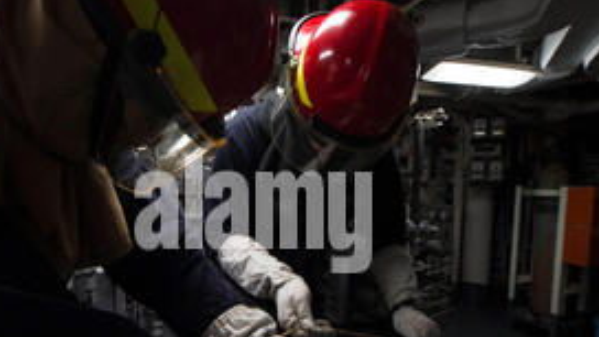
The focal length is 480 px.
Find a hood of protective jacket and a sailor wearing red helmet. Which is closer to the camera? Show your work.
Hood of protective jacket: at (16, 98), depth ≈ 56.8 cm
Sailor wearing red helmet: at (333, 137), depth ≈ 102.4 cm
Depths: 56.8 < 102.4
Answer: hood of protective jacket
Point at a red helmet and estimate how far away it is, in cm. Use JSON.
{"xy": [355, 69], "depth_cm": 99.6}
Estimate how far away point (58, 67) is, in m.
0.555
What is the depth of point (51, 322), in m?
0.474
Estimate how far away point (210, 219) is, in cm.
115.0
